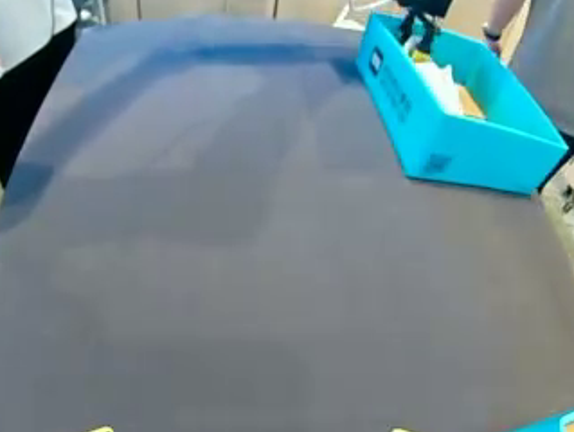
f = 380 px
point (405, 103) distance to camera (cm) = 60
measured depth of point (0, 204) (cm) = 46
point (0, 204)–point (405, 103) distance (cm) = 66
